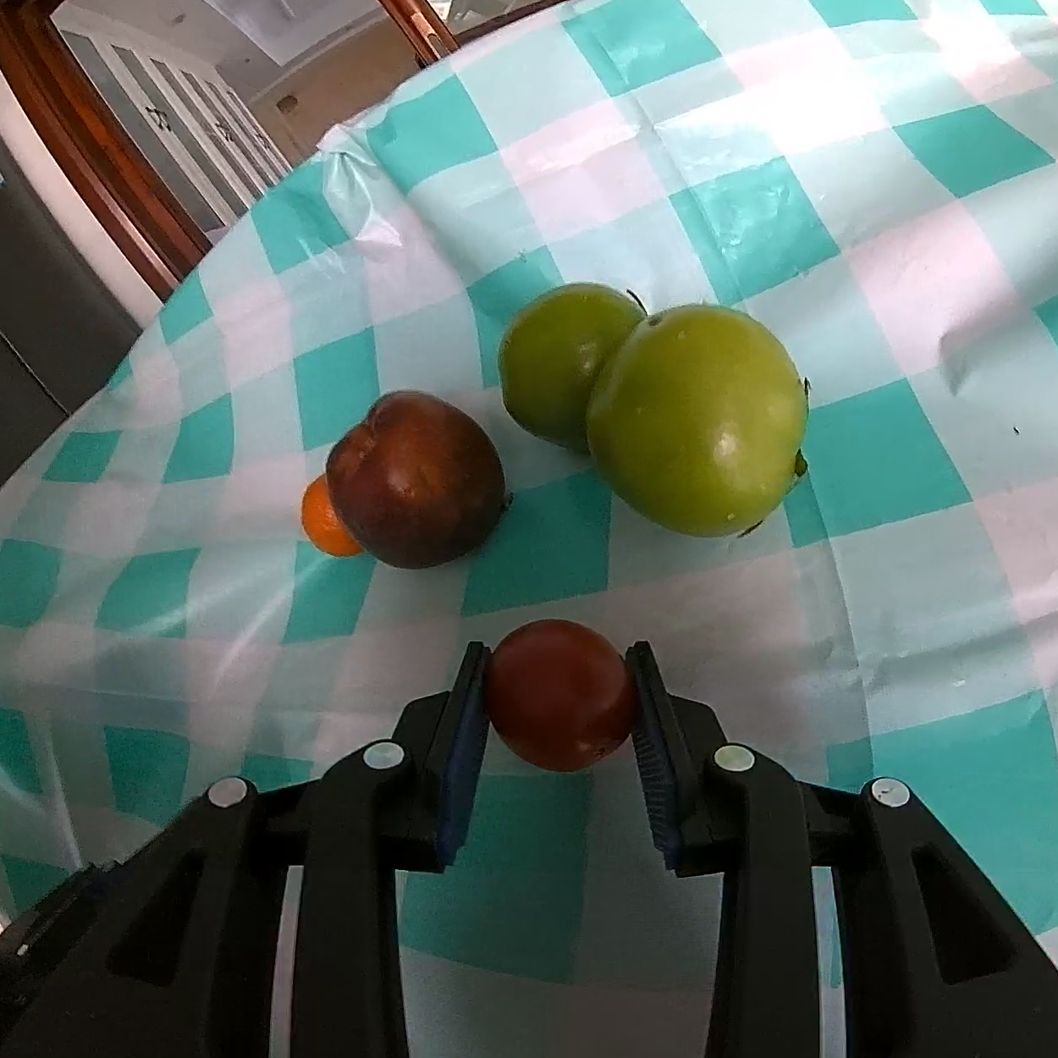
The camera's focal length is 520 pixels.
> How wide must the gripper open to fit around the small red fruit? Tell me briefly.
Probably around 32 mm.
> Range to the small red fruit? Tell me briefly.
About 101 mm from the camera.
